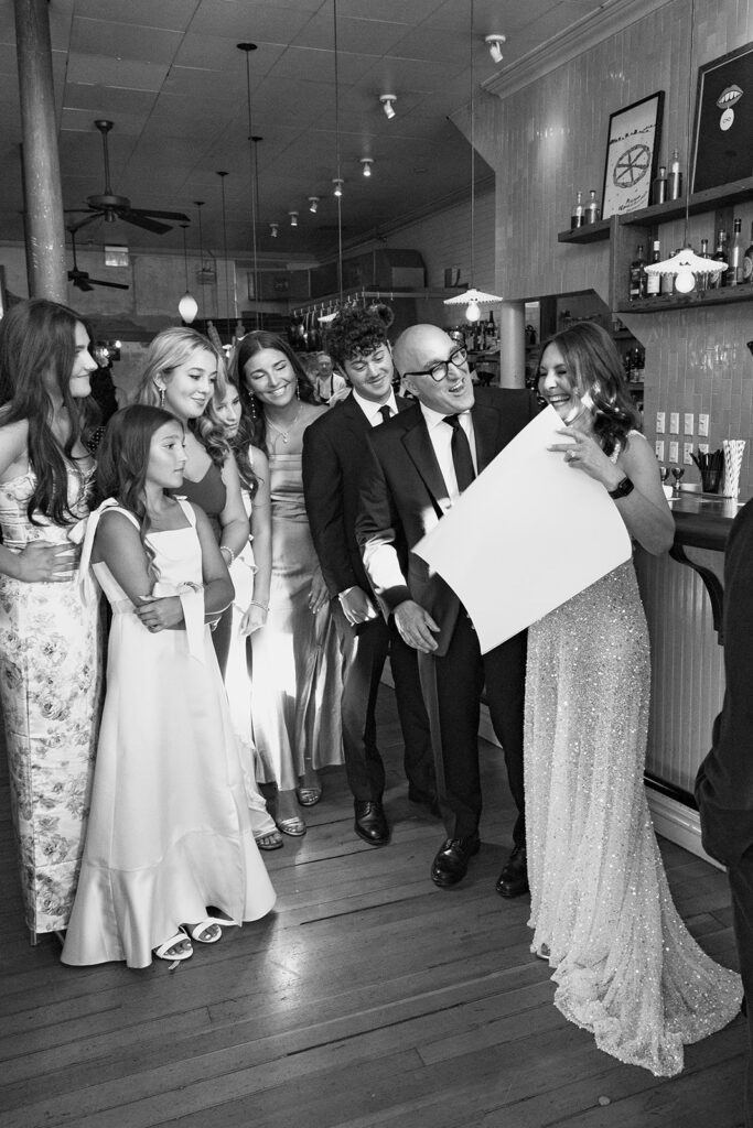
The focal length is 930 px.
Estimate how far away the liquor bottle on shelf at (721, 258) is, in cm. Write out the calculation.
Opposite edges: (719, 230), (718, 287)
True size: about 33.2 cm
Size in the image = sqrt((719 - 718)^2 + (287 - 230)^2) = 57 px
Distance from the camera = focal length * true size / size in the image = 930 * 33.2 / 57 = 541.7 cm
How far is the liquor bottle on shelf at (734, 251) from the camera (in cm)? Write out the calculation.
Opposite edges: (738, 217), (734, 285)
True size: about 39.1 cm
Size in the image = sqrt((738 - 734)^2 + (285 - 217)^2) = 68 px
Distance from the camera = focal length * true size / size in the image = 930 * 39.1 / 68 = 534.8 cm
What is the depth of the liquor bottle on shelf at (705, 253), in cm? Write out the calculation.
Opposite edges: (705, 237), (704, 290)
True size: about 31.4 cm
Size in the image = sqrt((705 - 704)^2 + (290 - 237)^2) = 53 px
Distance from the camera = focal length * true size / size in the image = 930 * 31.4 / 53 = 551.0 cm
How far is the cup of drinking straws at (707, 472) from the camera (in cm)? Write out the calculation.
Opposite edges: (707, 451), (707, 493)
True size: about 19.1 cm
Size in the image = 493 - 451 = 42 px
Distance from the camera = focal length * true size / size in the image = 930 * 19.1 / 42 = 422.9 cm
